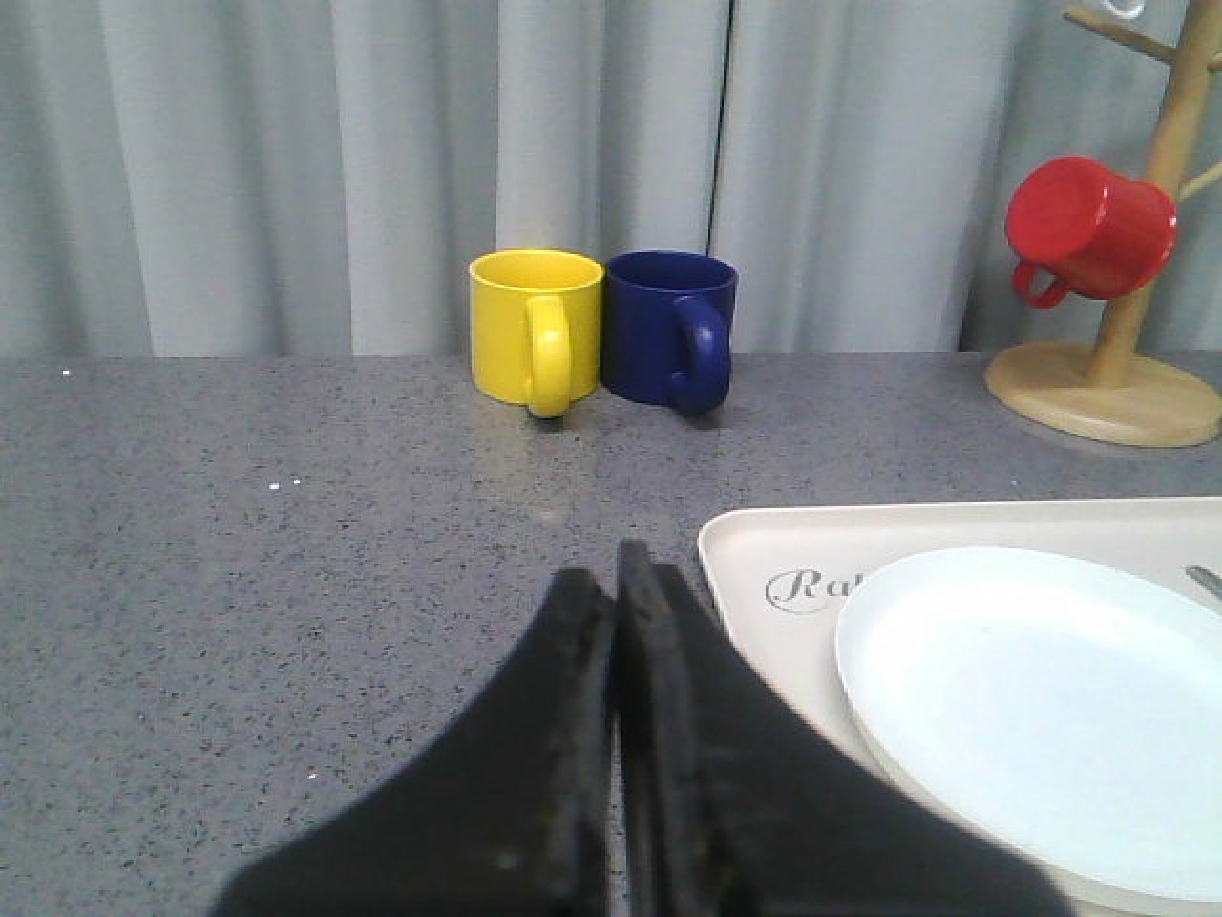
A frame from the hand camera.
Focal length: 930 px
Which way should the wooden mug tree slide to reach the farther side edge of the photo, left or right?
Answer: left
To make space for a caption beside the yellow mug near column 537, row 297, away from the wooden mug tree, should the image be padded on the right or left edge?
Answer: left
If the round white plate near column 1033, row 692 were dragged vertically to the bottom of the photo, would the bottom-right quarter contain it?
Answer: yes
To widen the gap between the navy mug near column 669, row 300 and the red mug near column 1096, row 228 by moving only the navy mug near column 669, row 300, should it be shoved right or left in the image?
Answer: left
